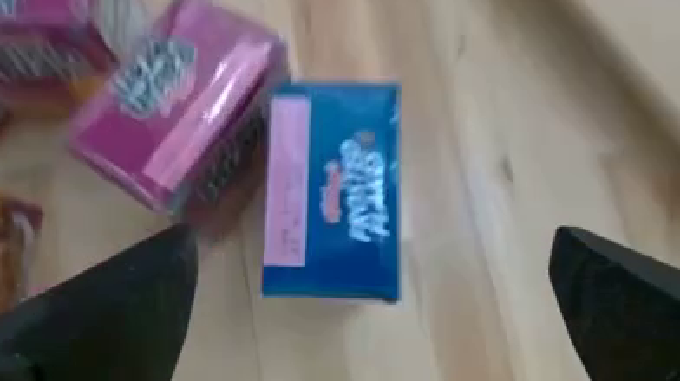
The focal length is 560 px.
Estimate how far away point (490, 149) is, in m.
0.30
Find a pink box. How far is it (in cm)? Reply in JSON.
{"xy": [170, 127], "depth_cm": 17.4}
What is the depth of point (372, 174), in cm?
18.3
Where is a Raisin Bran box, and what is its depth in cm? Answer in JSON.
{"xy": [332, 193], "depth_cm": 18.1}
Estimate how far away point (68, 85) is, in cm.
24.7
